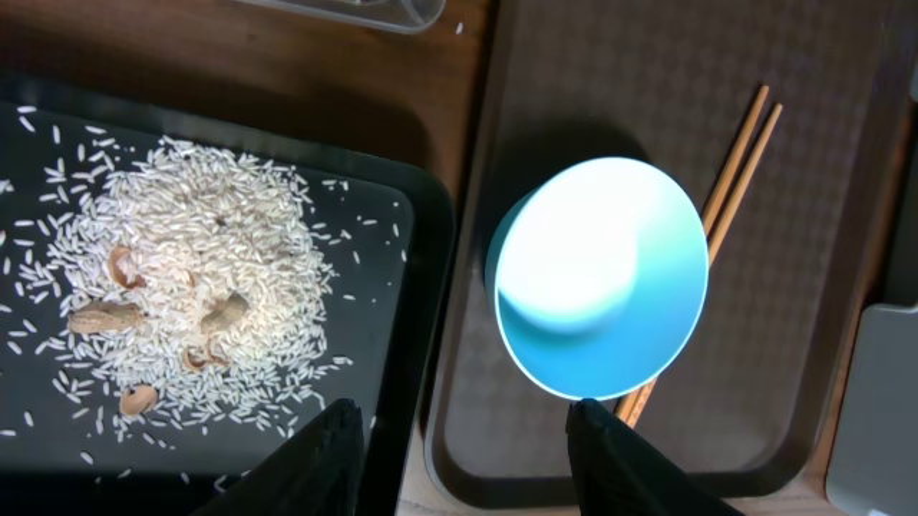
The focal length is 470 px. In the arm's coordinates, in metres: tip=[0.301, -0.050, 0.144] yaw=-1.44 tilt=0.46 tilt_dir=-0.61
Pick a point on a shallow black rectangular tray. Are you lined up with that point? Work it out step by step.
Shallow black rectangular tray: pixel (380, 330)
Spot straight below the gripper: (366, 290)
Error right in the image ≈ 0.007 m
Error up in the image ≈ -0.021 m
Image right, in the arm's axes = (cos(yaw), sin(yaw)) = (cos(-1.44), sin(-1.44)) = (0.130, -0.991)
Image up, in the arm's axes = (-sin(yaw), cos(yaw)) = (0.991, 0.130)
Move = error right × image right + error up × image up = 0.007 × (0.130, -0.991) + (-0.021) × (0.991, 0.130) = (-0.020, -0.010) m
Target = tip + move = (0.301, -0.050) + (-0.020, -0.010) = (0.281, -0.060) m
Distance to move = √((-0.020)² + (-0.010)²) = 0.022 m
Lined up (within 0.02 m)? 0.022 ≥ 0.02, so no
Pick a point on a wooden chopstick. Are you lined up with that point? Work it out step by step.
Wooden chopstick: pixel (719, 220)
Spot straight below the gripper: (366, 290)
Error right in the image ≈ 0.223 m
Error up in the image ≈ 0.035 m
Image right, in the arm's axes = (cos(yaw), sin(yaw)) = (cos(-1.44), sin(-1.44)) = (0.130, -0.991)
Image up, in the arm's axes = (-sin(yaw), cos(yaw)) = (0.991, 0.130)
Move = error right × image right + error up × image up = 0.223 × (0.130, -0.991) + 0.035 × (0.991, 0.130) = (0.064, -0.216) m
Target = tip + move = (0.301, -0.050) + (0.064, -0.216) = (0.365, -0.266) m
Distance to move = √(0.064² + (-0.216)²) = 0.225 m
Lined up (within 0.02 m)? 0.225 ≥ 0.02, so no
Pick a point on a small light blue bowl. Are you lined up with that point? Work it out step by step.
Small light blue bowl: pixel (597, 250)
Spot straight below the gripper: (366, 290)
Error right in the image ≈ 0.129 m
Error up in the image ≈ 0.018 m
Image right, in the arm's axes = (cos(yaw), sin(yaw)) = (cos(-1.44), sin(-1.44)) = (0.130, -0.991)
Image up, in the arm's axes = (-sin(yaw), cos(yaw)) = (0.991, 0.130)
Move = error right × image right + error up × image up = 0.129 × (0.130, -0.991) + 0.018 × (0.991, 0.130) = (0.035, -0.125) m
Target = tip + move = (0.301, -0.050) + (0.035, -0.125) = (0.336, -0.175) m
Distance to move = √(0.035² + (-0.125)²) = 0.130 m
Lined up (within 0.02 m)? 0.130 ≥ 0.02, so no
